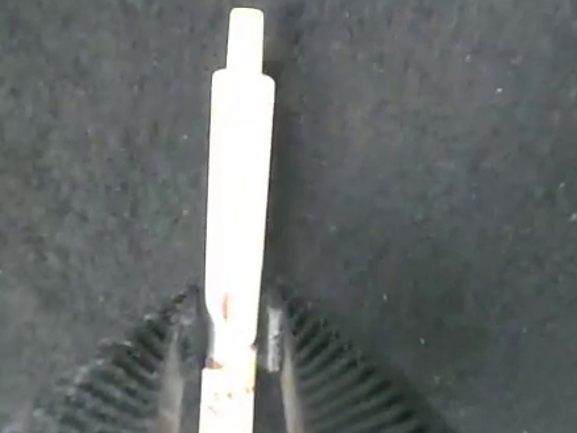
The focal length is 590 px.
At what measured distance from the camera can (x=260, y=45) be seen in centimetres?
10.4

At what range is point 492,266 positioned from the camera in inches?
5.29

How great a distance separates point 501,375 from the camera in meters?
0.142

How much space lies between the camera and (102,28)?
4.61 inches

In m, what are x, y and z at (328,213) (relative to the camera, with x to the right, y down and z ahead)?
(0.009, -0.001, 0.129)

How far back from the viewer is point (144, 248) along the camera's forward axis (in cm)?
13.0

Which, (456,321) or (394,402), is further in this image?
(456,321)

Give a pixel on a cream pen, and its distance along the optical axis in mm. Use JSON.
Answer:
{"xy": [240, 150], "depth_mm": 105}

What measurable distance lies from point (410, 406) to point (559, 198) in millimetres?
65

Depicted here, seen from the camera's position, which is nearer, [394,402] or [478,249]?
[394,402]

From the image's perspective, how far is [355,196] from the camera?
129mm

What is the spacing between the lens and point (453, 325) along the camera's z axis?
138 millimetres

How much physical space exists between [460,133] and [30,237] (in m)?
0.094

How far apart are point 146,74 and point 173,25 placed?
11mm

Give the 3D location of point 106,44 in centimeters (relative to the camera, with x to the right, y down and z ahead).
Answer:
(-3.6, -3.4, 11.8)

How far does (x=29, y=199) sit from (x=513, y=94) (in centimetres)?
10.3

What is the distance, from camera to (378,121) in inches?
4.90
